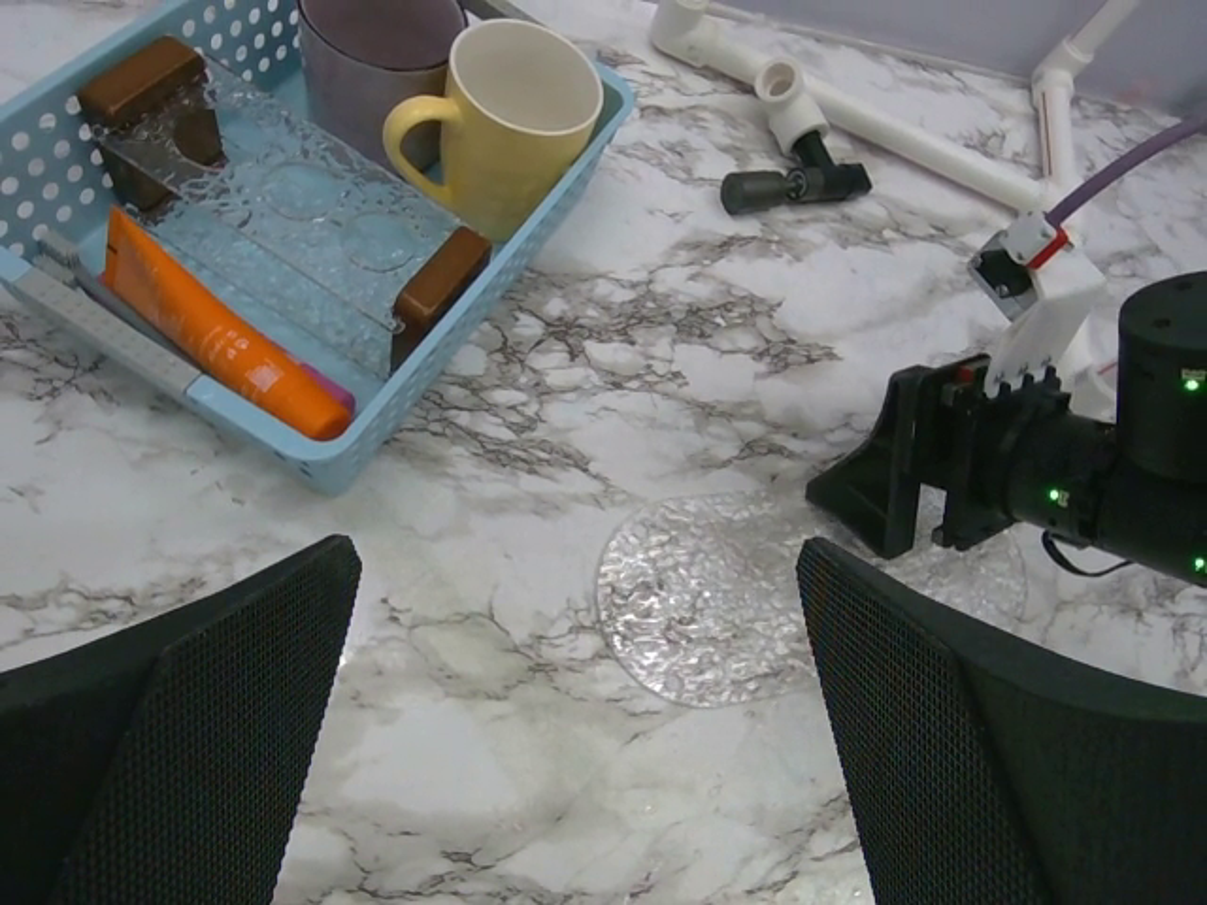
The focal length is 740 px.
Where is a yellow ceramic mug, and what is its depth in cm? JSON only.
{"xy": [510, 114], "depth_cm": 39.7}
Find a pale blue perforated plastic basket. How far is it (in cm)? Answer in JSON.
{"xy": [338, 459], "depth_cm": 31.0}
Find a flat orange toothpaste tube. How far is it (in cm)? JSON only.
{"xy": [219, 340], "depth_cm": 33.3}
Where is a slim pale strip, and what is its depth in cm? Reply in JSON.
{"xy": [95, 310], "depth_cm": 29.5}
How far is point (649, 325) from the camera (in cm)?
47.6
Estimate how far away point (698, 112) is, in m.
0.565
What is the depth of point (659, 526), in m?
0.424
